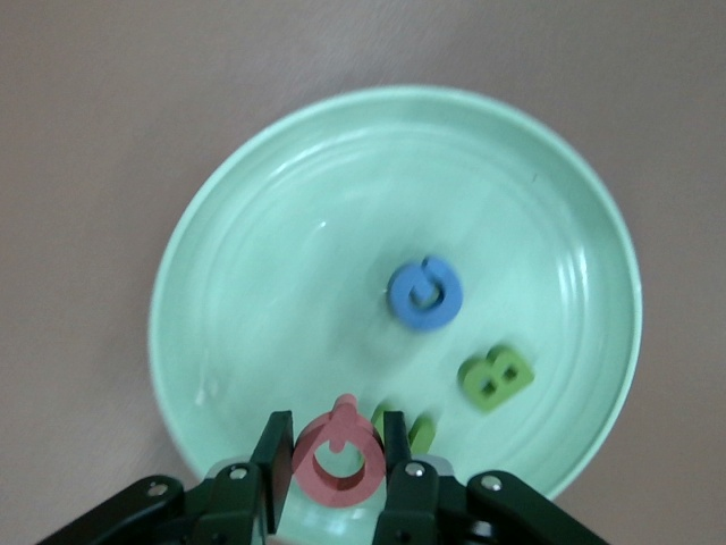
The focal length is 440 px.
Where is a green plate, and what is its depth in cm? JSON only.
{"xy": [374, 181], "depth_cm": 18.4}
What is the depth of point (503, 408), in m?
0.209
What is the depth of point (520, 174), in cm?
18.2
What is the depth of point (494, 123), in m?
0.165
